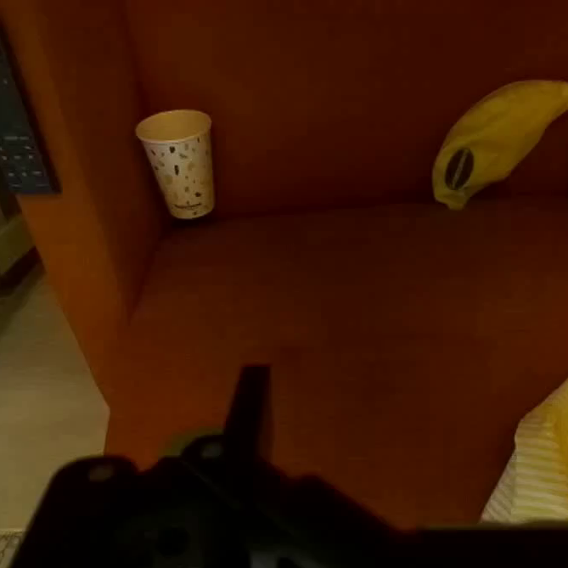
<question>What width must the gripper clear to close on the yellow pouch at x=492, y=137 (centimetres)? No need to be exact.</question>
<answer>Approx. 9 centimetres.</answer>
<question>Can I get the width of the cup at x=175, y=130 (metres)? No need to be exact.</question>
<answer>Approx. 0.07 metres.</answer>
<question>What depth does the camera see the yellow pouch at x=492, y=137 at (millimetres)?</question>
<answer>Approx. 743 millimetres.</answer>
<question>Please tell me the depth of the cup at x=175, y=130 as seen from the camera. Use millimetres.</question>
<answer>Approx. 758 millimetres.</answer>
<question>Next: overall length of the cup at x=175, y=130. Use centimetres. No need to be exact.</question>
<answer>Approx. 13 centimetres.</answer>
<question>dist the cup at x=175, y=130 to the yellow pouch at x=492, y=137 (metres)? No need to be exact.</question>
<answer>Approx. 0.38 metres.</answer>
